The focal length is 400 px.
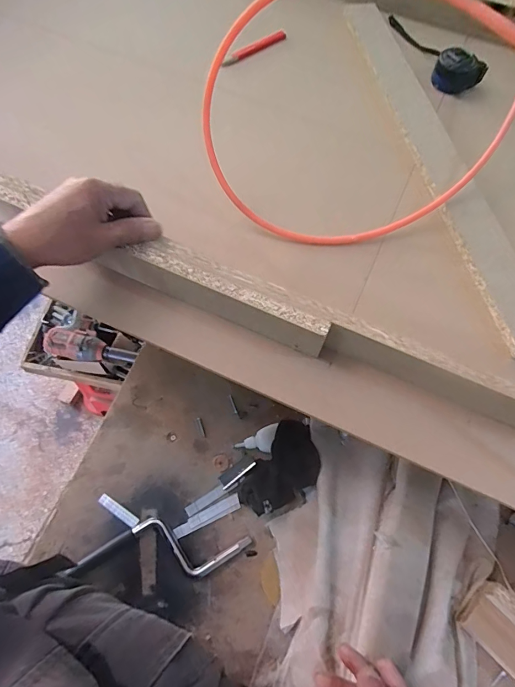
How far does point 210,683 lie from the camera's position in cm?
40.0

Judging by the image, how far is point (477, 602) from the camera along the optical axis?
50.4 centimetres

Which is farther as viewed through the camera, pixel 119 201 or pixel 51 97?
pixel 51 97

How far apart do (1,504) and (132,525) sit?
110.1cm

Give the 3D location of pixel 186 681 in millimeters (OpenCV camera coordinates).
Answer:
(-67, 320, 379)

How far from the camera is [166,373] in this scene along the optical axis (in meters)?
0.637

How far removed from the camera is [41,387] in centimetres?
152.2

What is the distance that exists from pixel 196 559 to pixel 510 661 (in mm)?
411

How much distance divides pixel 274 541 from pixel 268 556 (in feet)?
0.067

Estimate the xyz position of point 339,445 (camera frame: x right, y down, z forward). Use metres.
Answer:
(0.120, 0.150, 0.586)

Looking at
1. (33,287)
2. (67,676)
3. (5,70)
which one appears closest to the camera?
(67,676)

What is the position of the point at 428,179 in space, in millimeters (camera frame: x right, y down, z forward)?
(228, -220, 534)

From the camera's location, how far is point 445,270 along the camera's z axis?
477 mm

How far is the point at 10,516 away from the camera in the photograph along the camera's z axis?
52.59 inches

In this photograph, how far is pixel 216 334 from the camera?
43.2cm

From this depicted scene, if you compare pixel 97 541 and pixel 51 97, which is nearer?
pixel 97 541

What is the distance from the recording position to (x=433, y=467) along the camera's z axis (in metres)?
0.390

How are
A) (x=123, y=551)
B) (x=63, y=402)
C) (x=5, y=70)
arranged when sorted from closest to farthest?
(x=123, y=551) < (x=5, y=70) < (x=63, y=402)

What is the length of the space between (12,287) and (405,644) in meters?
0.560

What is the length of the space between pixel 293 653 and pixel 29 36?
1.065 meters

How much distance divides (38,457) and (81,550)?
3.449ft

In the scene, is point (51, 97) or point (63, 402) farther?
point (63, 402)

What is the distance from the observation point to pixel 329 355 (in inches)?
16.74
